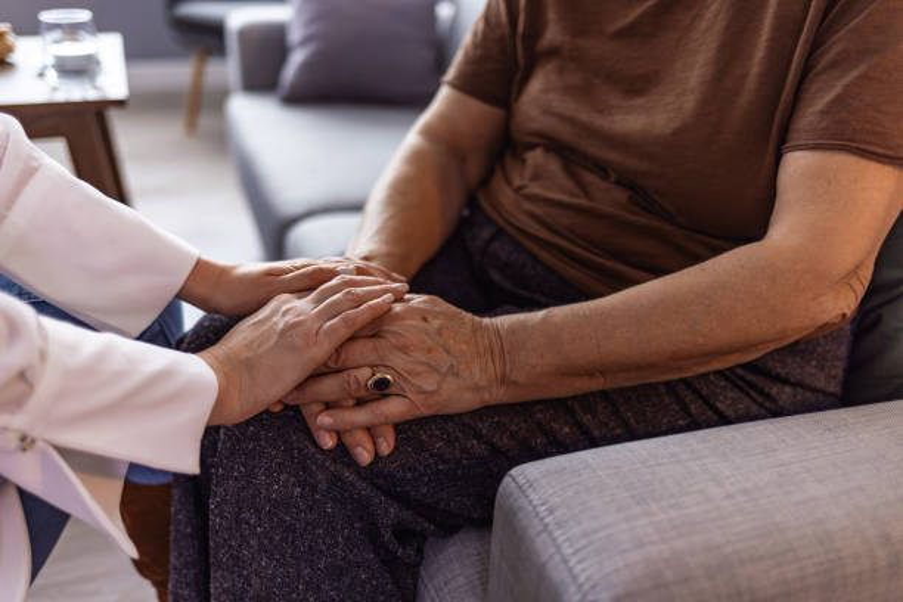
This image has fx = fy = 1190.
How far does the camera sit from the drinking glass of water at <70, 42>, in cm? 173.6cm
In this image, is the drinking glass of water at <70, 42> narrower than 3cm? no
